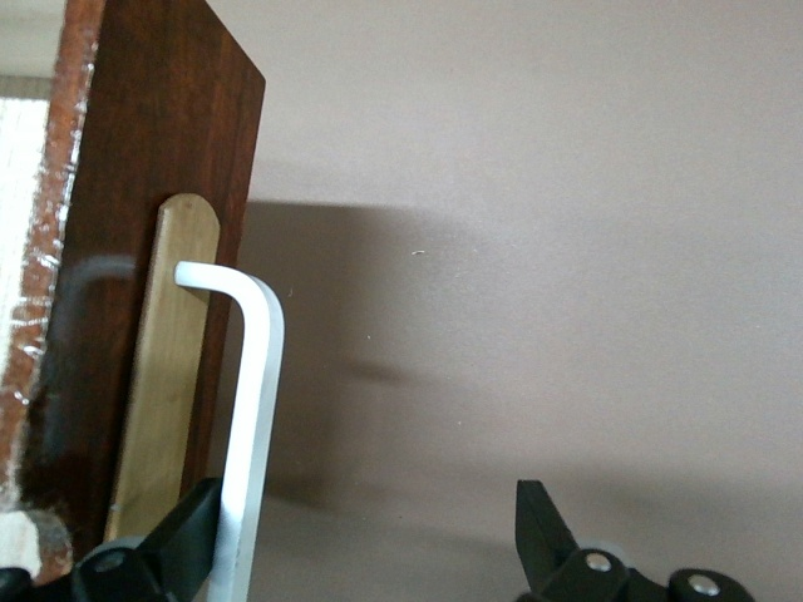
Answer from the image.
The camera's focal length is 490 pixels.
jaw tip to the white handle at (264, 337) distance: 0.07 meters
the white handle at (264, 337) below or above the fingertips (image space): above
